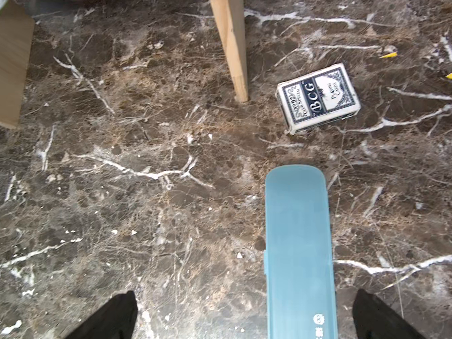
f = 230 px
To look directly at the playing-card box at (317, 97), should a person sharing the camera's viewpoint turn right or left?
Right.
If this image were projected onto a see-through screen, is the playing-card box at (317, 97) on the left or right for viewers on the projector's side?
Right.
